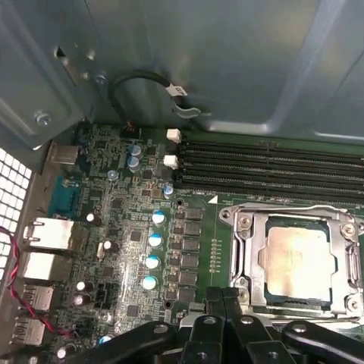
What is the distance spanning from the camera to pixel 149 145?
0.225 meters

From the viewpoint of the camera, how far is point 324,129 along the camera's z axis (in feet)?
0.684

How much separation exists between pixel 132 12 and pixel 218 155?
4.27 inches

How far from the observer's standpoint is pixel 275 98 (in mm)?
187

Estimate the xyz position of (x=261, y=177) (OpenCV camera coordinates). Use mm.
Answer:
(56, -3, 210)

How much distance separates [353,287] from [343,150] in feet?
0.319

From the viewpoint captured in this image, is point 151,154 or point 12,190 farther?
point 151,154

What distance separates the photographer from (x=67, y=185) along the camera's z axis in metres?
0.212

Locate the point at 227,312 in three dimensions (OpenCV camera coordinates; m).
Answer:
(0.019, 0.054, 0.123)

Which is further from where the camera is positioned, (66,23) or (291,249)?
(291,249)

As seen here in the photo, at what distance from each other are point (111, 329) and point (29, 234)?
74mm

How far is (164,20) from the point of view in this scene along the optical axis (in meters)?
0.143

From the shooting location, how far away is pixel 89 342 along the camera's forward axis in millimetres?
181

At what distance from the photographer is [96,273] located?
19.5 centimetres

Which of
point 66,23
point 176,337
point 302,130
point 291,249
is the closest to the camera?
point 176,337

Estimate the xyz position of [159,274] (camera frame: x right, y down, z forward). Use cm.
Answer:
(-1.4, 5.9, 19.3)

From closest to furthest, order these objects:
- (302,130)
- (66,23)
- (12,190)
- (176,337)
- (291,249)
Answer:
(176,337), (66,23), (12,190), (291,249), (302,130)

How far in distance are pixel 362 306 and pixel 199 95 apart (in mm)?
167

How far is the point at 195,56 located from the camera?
0.163 meters

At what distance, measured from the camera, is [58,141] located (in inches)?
7.90

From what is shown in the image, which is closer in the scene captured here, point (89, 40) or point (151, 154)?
point (89, 40)

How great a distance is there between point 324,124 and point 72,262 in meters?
0.192

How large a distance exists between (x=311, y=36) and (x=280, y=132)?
0.287 ft
